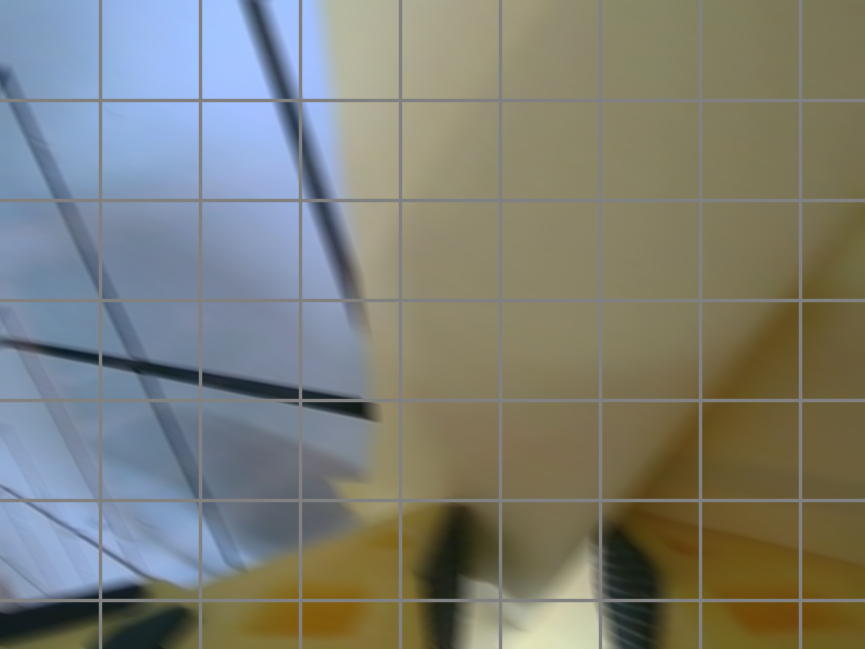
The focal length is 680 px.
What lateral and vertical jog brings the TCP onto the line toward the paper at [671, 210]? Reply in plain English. 11 millimetres to the right and 50 millimetres up in the tool frame.
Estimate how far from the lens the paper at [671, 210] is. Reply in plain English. It's about 63 millimetres away.
